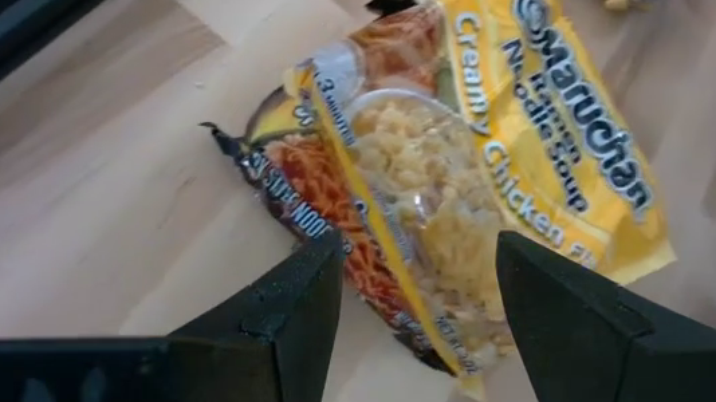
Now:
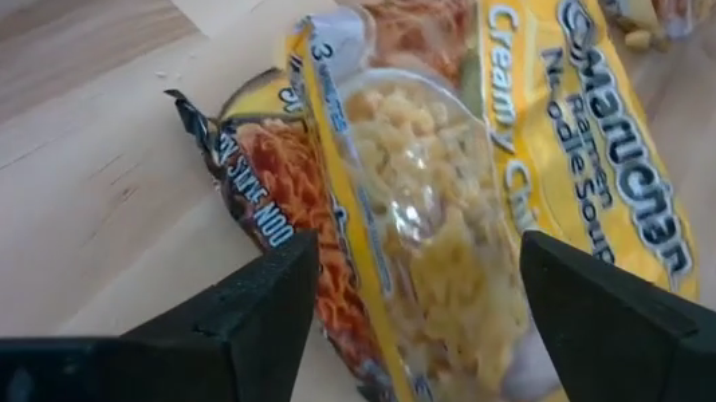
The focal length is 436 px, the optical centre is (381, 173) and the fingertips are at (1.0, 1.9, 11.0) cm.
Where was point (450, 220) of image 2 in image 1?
[447, 198]
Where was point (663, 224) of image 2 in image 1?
[626, 168]
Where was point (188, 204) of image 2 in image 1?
[231, 197]
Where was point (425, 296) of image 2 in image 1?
[437, 259]
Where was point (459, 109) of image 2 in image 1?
[440, 109]
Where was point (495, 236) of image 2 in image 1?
[486, 205]
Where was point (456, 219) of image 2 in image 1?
[452, 197]
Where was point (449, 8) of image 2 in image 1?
[420, 27]
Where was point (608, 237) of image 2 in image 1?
[580, 187]
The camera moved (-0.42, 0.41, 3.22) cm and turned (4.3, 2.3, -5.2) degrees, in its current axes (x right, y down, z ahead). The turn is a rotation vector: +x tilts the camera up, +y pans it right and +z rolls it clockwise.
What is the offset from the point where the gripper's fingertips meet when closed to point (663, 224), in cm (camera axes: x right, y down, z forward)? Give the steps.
In image 1: (626, 168)
Lens distortion: small
With the camera's turn undone = (626, 168) rotated by (-4.3, -2.3, 5.2) degrees = (602, 222)
Parallax in x = 602 − 663 = -61 px
Pixels from centre = 602 − 381 = 221 px
Depth = (focal length × move right − pixels from centre × move ahead) / parallax = (436 × (-0.42) − 221 × 3.22) / (-61) = (-183.12 − 711.62) / (-61) = -894.74 / (-61) = 14.7 cm
Right of the camera = (x − centre x) × depth / focal length = (663 − 381) × 14.7 / 436 = 9.5 cm
Down from the camera = (y − centre y) × depth / focal length = (224 − 173) × 14.7 / 436 = 1.7 cm
From the fingertips = (right, down, depth) − fingertips = (9.5, 1.7, 14.7) − (1.0, 1.9, 11.0) = (8.5, -0.2, 3.7) cm
Would the fingertips close on that exact spot? no
